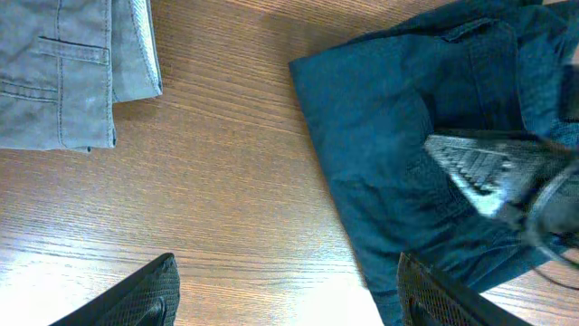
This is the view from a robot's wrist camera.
To bring the tool in line with the stitched grey-khaki garment at pixel (x=54, y=72), nudge it left.
To line the gripper up with the stitched grey-khaki garment at pixel (x=54, y=72) in its own frame, it must move 0.04 m up.
The approach-axis offset between the TCP and the stitched grey-khaki garment at pixel (x=54, y=72) is 0.15 m.
